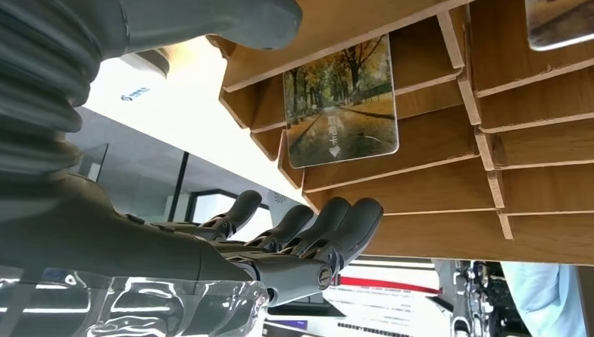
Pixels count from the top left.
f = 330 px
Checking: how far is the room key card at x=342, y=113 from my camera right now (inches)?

About 5.1 inches

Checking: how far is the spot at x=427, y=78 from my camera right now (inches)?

About 4.4 inches

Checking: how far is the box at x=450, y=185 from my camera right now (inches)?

About 6.4 inches

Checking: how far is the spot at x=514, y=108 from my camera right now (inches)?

About 4.4 inches

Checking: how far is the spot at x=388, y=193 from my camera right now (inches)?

About 7.2 inches

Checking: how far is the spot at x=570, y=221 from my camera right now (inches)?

About 6.0 inches

